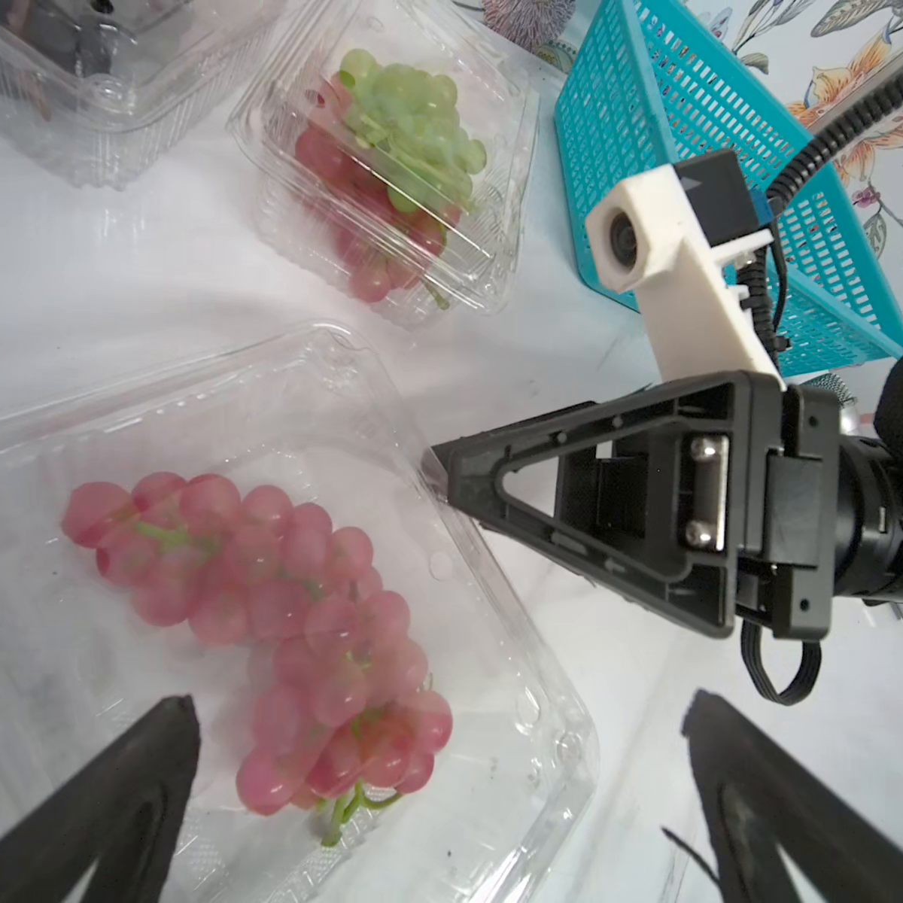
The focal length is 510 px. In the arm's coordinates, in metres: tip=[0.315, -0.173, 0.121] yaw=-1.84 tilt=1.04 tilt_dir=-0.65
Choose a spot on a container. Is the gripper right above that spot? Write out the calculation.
Container: at (42, 660)
Spot straight below the gripper: (278, 718)
Offset right in the picture ≈ -0.074 m
Offset up in the picture ≈ 0.015 m
Picture right, in the arm's axes = (cos(yaw), sin(yaw)) = (cos(-1.84), sin(-1.84)) = (-0.266, -0.964)
Picture up, in the arm's axes = (-sin(yaw), cos(yaw)) = (0.964, -0.266)
Move = offset right * picture right + offset up * picture up = -0.074 * (-0.266, -0.964) + 0.015 * (0.964, -0.266) = (0.034, 0.067) m
New position = tip + move = (0.315, -0.173) + (0.034, 0.067) = (0.349, -0.106) m
Length of the move = sqrt(0.034^2 + 0.067^2) = 0.075 m
Lined up (within 0.02 m)? 0.075 >= 0.02, so no
